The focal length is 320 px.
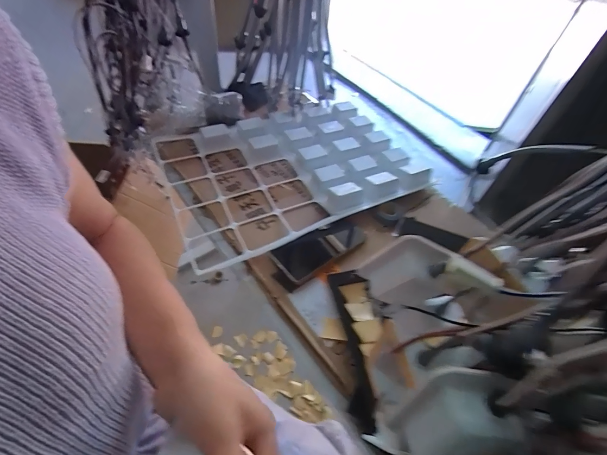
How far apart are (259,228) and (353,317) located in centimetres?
22.0

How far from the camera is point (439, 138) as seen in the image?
6.610 feet

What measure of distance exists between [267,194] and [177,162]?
0.196m

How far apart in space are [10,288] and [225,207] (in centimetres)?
36.1

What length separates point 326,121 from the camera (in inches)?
28.85

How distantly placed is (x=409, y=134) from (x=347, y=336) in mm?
1552

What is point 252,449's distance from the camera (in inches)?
8.88

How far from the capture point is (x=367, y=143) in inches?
27.63

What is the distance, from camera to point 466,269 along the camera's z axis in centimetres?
18.8

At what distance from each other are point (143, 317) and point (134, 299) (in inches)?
0.95

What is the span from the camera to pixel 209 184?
0.602m

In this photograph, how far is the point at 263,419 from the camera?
0.238 m

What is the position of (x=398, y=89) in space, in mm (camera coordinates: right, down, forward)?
(577, -841, 1918)

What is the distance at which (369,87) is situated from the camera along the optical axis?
2.112 m

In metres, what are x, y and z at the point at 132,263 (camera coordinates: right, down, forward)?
(-0.176, 0.037, 0.324)

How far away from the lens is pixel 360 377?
0.409 m

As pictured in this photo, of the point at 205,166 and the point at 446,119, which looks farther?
the point at 446,119

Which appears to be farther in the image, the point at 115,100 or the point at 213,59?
the point at 213,59

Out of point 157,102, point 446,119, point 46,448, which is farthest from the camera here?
point 446,119

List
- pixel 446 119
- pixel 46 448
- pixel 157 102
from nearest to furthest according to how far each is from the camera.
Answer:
pixel 46 448 < pixel 157 102 < pixel 446 119

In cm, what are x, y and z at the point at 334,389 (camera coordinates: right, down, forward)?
(4.0, 21.1, 41.1)

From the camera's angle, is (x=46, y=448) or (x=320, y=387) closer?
(x=46, y=448)

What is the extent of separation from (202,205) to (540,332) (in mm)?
516
